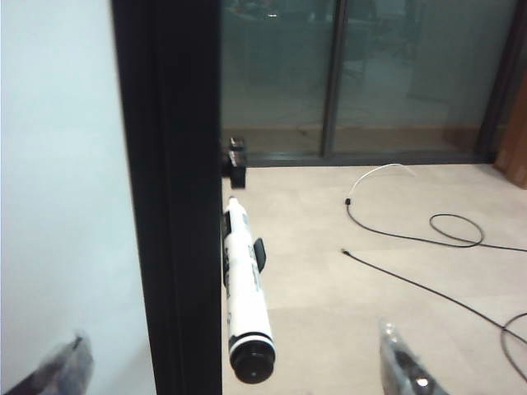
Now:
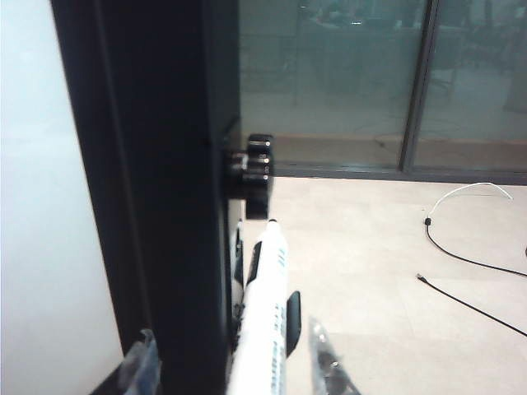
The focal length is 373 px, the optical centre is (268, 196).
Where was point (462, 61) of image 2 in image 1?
[369, 53]
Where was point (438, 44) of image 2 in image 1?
[348, 38]
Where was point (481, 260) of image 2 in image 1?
[394, 232]
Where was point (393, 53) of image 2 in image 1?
[309, 46]
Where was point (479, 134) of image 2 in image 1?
[387, 120]
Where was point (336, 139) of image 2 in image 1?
[261, 129]
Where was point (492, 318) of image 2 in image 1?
[405, 280]
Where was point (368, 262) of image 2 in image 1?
[299, 242]
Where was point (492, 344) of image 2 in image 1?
[407, 302]
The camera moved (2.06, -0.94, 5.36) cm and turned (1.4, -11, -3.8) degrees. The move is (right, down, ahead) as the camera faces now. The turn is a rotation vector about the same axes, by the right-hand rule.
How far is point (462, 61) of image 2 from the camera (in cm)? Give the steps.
In image 1: (369, 53)
Lens distortion: small
Without the rotation = (369, 53) rotated by (-1.4, 11, 3.8) degrees = (460, 63)
Disparity in x = 460 - 462 = -2 px, too small to triangulate
Estimated depth: about 187.5 cm
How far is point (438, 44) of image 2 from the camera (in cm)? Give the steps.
In image 1: (348, 38)
Lens distortion: small
Without the rotation = (348, 38) rotated by (-1.4, 11, 3.8) degrees = (437, 47)
Disparity in y = 47 - 44 = 3 px, too small to triangulate
Estimated depth: about 183.7 cm
